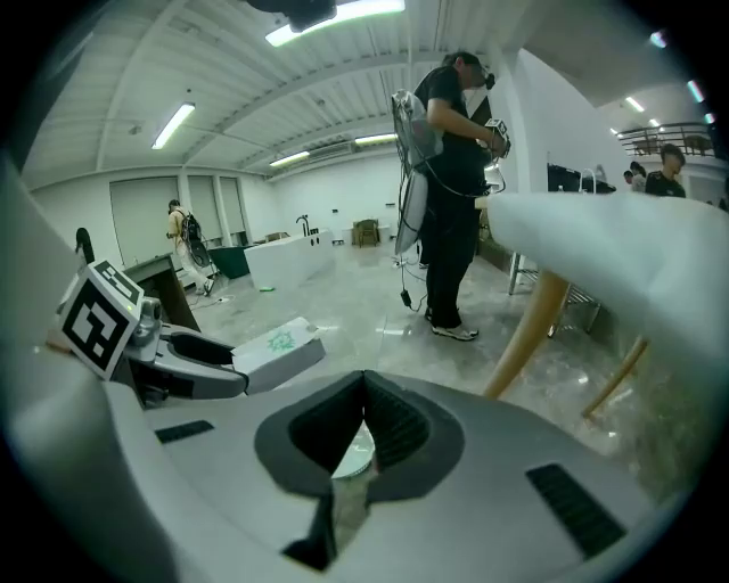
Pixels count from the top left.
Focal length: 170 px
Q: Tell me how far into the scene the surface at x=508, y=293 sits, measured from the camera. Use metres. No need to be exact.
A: approx. 1.35 metres
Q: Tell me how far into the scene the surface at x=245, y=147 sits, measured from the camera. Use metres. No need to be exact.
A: approx. 2.77 metres
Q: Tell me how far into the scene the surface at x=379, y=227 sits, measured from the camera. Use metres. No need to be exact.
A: approx. 4.58 metres
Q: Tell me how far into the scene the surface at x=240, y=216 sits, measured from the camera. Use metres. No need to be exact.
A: approx. 4.18 metres
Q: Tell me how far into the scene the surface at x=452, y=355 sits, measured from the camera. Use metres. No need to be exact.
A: approx. 0.85 metres
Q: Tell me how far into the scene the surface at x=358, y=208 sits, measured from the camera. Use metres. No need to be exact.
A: approx. 4.88 metres
